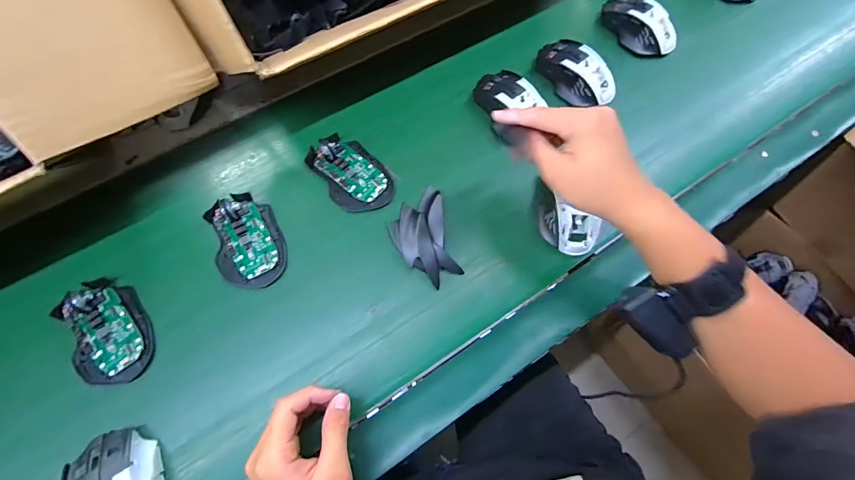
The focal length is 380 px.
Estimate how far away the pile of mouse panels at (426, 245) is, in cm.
43.0
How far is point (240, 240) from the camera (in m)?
0.414
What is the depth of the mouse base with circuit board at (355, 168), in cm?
45.6
